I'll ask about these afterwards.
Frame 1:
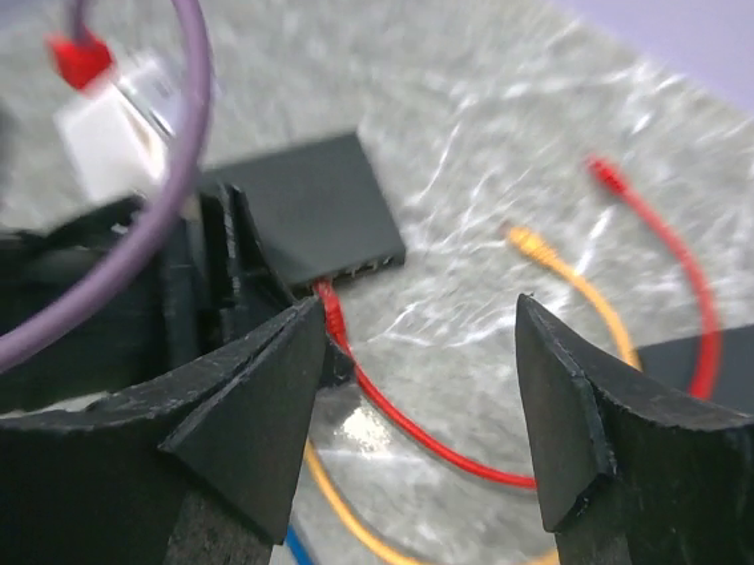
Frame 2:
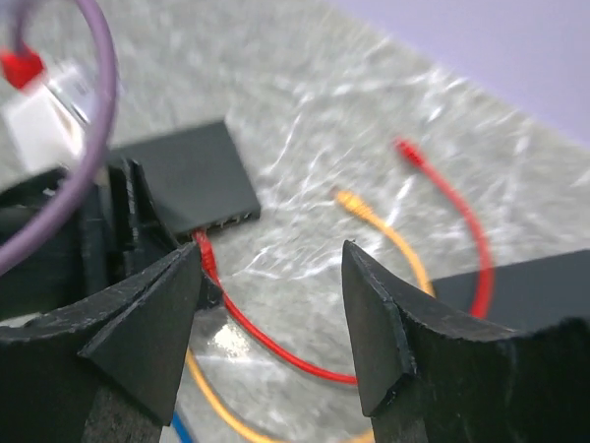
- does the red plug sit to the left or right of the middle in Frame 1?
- Left
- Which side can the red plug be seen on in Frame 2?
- Left
